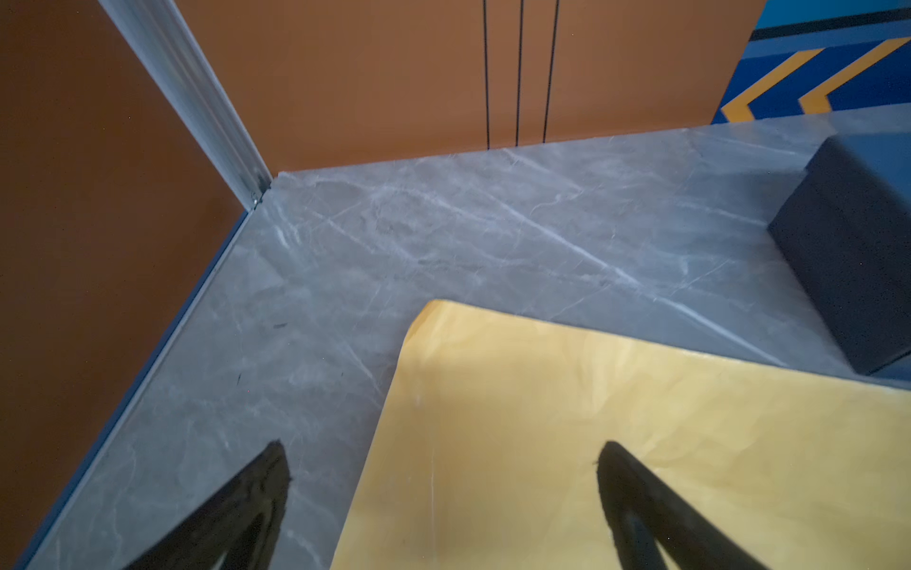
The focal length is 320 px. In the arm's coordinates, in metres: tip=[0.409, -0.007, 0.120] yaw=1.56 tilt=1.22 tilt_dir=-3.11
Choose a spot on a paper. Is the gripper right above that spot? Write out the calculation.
Paper: at (783, 450)
Spot straight below the gripper: (465, 524)
Offset right in the image ≈ 0.175 m
Offset up in the image ≈ 0.026 m
Image right, in the arm's axes = (cos(yaw), sin(yaw)) = (cos(1.56), sin(1.56)) = (0.011, 1.000)
Image up, in the arm's axes = (-sin(yaw), cos(yaw)) = (-1.000, 0.011)
Move = offset right * image right + offset up * image up = 0.175 * (0.011, 1.000) + 0.026 * (-1.000, 0.011) = (-0.024, 0.175) m
Goal = tip + move = (0.409, -0.007) + (-0.024, 0.175) = (0.385, 0.168) m
Distance to move = sqrt((-0.024)^2 + 0.175^2) = 0.177 m
Lined up (within 0.02 m)? 0.177 >= 0.02, so no
